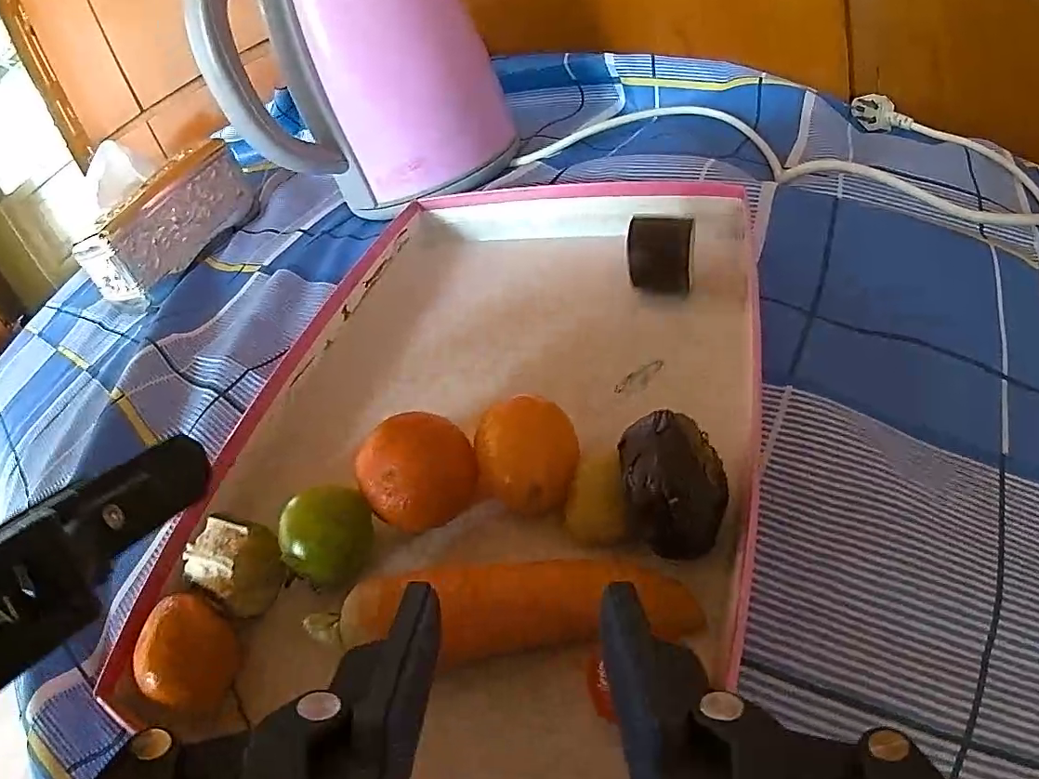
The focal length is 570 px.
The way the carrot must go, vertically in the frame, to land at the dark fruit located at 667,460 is up.
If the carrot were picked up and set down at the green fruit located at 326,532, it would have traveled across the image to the left.
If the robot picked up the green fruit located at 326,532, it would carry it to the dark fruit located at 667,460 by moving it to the right in the frame.
